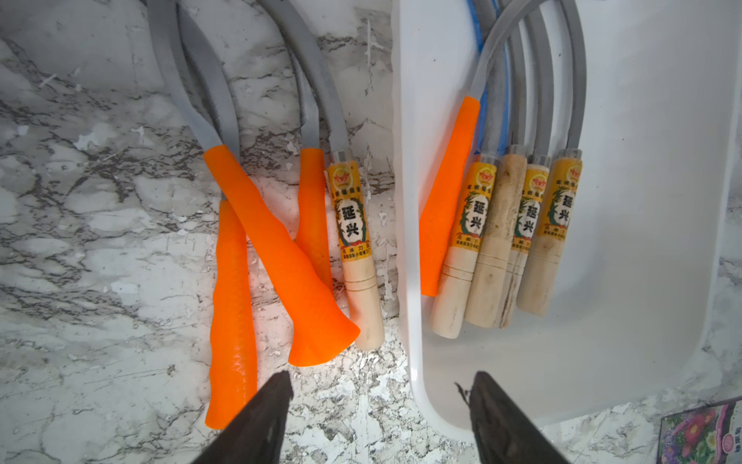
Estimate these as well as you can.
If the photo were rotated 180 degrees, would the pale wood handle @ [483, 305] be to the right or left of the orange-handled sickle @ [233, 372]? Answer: left
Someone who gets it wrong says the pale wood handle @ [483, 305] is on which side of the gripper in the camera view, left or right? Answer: left
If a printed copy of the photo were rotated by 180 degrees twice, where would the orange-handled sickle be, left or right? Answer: left
